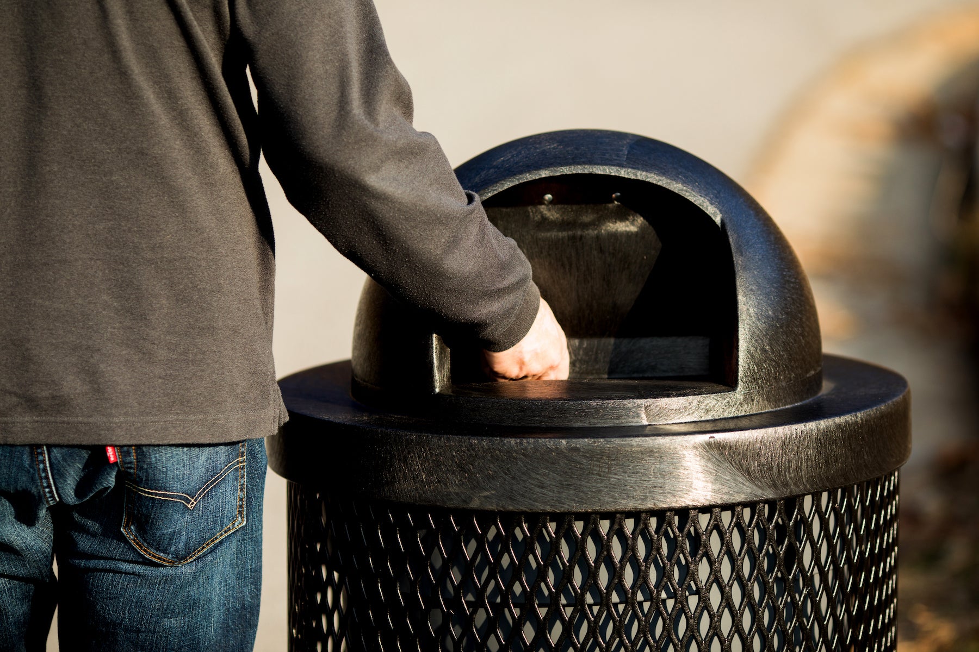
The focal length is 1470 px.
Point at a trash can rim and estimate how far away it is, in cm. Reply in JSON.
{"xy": [594, 453], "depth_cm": 138.8}
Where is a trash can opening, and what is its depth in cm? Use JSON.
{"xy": [626, 276], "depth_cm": 168.8}
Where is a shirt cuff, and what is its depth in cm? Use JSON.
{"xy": [516, 323], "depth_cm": 146.6}
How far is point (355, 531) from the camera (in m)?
1.513
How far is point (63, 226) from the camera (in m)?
1.308
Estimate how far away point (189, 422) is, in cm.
133.2
